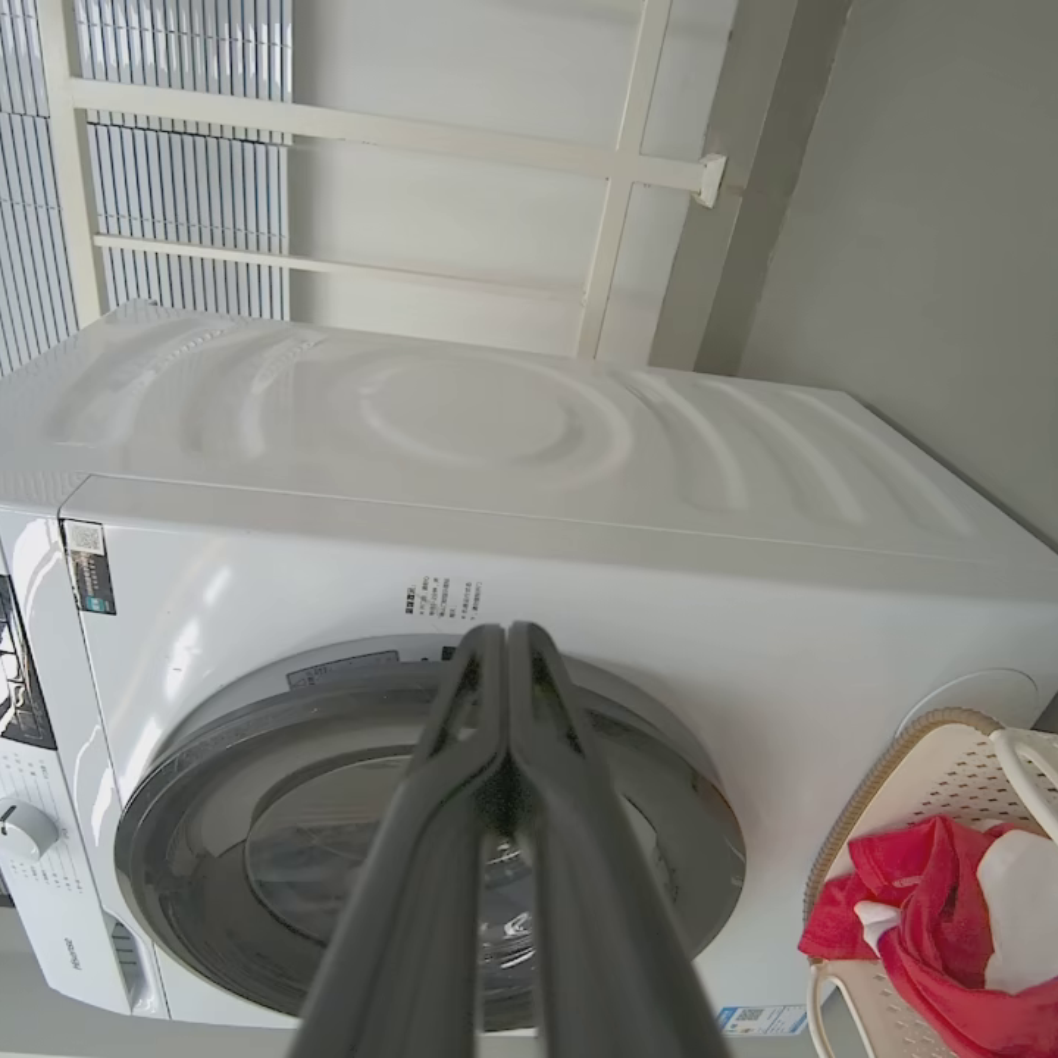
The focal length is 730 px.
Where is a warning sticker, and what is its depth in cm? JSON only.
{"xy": [443, 597], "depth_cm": 46.3}
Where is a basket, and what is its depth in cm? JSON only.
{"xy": [972, 769], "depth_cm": 52.5}
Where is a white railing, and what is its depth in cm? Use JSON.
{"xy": [619, 163], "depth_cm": 118.4}
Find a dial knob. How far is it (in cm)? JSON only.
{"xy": [18, 832], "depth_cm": 60.0}
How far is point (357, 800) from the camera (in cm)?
57.4
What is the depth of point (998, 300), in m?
0.647
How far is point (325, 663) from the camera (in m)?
0.487
